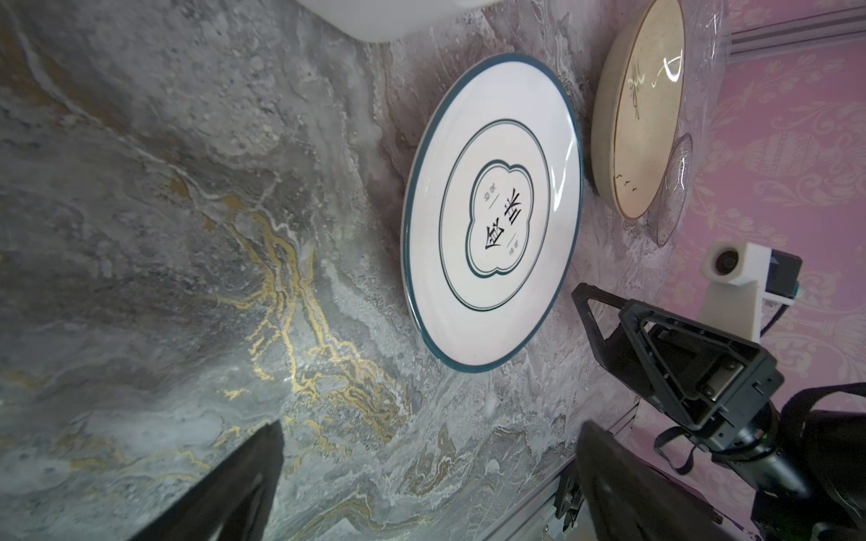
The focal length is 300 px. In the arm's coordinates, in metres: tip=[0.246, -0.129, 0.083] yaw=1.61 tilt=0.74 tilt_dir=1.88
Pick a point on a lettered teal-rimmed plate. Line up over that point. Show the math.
Lettered teal-rimmed plate: pixel (494, 194)
Spot straight below the gripper: (332, 345)
Error right in the picture ≈ 0.113 m
Error up in the picture ≈ 0.061 m
Picture right, in the arm's axes = (cos(yaw), sin(yaw)) = (cos(1.61), sin(1.61)) = (-0.039, 0.999)
Picture up, in the arm's axes = (-sin(yaw), cos(yaw)) = (-0.999, -0.039)
Move = error right × picture right + error up × picture up = 0.113 × (-0.039, 0.999) + 0.061 × (-0.999, -0.039) = (-0.065, 0.111) m
Target = tip + move = (0.246, -0.129) + (-0.065, 0.111) = (0.181, -0.018) m
Length of the move = √((-0.065)² + 0.111²) = 0.129 m
Lined up to begin with (within 0.02 m)? 0.129 ≥ 0.02, so no
